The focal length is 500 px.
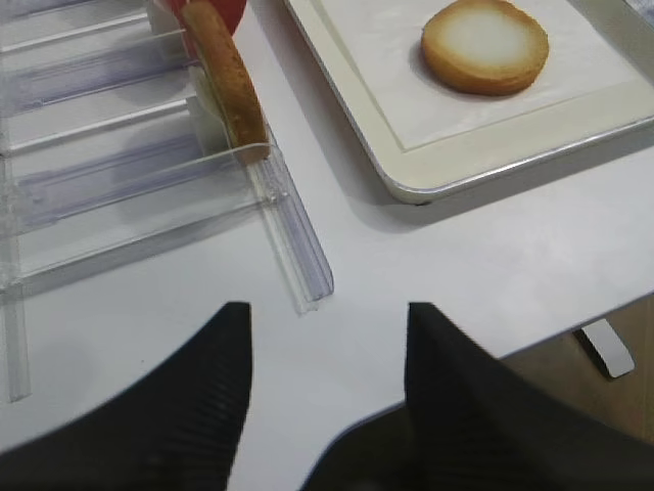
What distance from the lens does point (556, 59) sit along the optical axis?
0.398 metres

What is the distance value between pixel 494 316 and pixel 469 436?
0.764 feet

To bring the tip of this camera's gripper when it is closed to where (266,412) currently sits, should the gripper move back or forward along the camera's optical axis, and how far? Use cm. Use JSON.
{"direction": "forward", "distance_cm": 14.6}

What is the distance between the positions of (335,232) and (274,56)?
0.555 ft

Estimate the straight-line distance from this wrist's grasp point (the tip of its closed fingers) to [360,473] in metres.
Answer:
0.165

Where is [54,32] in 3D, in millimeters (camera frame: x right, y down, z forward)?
(-226, -157, 418)

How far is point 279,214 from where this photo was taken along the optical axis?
329 millimetres

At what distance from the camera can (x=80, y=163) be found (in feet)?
1.147

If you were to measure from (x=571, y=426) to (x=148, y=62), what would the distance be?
406 mm

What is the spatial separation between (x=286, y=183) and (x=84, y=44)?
218mm

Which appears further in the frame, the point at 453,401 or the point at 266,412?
the point at 266,412

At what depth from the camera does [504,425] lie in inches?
2.67

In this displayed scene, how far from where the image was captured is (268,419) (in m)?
0.265

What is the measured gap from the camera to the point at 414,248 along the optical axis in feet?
1.041

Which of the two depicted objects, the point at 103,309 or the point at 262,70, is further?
the point at 262,70

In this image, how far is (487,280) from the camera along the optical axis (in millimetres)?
306

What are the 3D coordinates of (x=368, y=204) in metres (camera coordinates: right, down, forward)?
(0.027, -0.012, 0.334)

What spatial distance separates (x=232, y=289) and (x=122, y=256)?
0.074 m

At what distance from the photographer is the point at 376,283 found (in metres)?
0.305

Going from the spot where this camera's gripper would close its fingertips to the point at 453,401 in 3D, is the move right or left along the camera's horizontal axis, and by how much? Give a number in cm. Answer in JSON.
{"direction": "right", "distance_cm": 2.0}

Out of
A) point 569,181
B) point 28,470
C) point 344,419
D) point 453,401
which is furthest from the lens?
point 569,181

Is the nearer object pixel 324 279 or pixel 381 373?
pixel 381 373

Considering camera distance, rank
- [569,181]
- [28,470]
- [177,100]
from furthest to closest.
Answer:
1. [177,100]
2. [569,181]
3. [28,470]

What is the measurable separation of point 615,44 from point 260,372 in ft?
1.225

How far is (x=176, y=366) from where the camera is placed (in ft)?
0.282

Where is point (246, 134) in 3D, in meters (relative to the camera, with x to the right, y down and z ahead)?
(-0.047, -0.050, 0.287)

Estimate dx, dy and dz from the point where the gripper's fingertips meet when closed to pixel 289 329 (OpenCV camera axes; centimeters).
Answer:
(-2.3, 3.4, 16.9)
